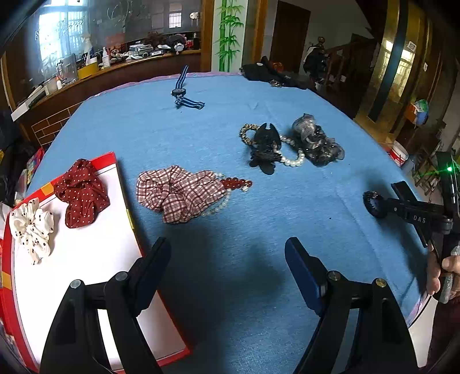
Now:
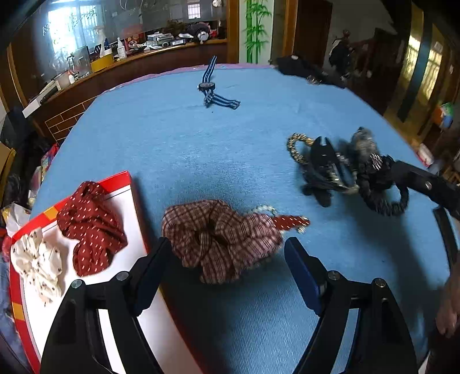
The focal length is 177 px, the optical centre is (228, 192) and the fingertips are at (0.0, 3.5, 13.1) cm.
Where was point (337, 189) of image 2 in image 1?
[279, 160]
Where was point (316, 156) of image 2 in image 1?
[259, 137]
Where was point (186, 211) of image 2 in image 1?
[154, 172]
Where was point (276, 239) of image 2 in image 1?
[220, 189]
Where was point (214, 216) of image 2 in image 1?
[174, 175]
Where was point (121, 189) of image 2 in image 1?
[107, 167]
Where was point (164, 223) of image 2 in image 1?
[138, 181]
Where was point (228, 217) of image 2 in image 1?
[184, 175]
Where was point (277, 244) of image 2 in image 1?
[222, 193]
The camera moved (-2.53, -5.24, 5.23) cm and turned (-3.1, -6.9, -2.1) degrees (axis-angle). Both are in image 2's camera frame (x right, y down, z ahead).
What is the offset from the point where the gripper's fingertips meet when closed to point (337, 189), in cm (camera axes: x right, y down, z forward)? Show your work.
In image 1: (279, 160)
Lens distortion: large, but it has little effect on this depth
Without the rotation = (279, 160) rotated by (3.1, 6.9, 2.1) degrees = (305, 151)
Disparity in y = 151 - 189 = -38 px
Pixels from centre = 151 - 192 = -41 px
Depth = (focal length * move down - pixels from centre * move ahead) / disparity = (177 * (-5.24) - (-41) * 5.23) / (-38) = (-927.48 - (-214.43)) / (-38) = -713.05 / (-38) = 18.8 cm
Right of the camera: about 13.4 cm
Down from the camera: about -0.4 cm
From the fingertips = (right, down, depth) - fingertips = (13.4, -0.4, 18.8) - (0.0, 3.5, 13.1) = (13.4, -3.9, 5.7) cm
Is that point where the fingertips would close? no
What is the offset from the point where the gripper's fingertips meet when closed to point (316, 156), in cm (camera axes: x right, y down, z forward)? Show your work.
In image 1: (259, 137)
Lens distortion: too large to triangulate
Depth: about 19.5 cm
Right of the camera: about 10.7 cm
Down from the camera: about -4.4 cm
From the fingertips = (right, down, depth) - fingertips = (10.7, -4.4, 19.5) - (0.0, 3.5, 13.1) = (10.7, -7.9, 6.4) cm
Is that point where the fingertips would close? no
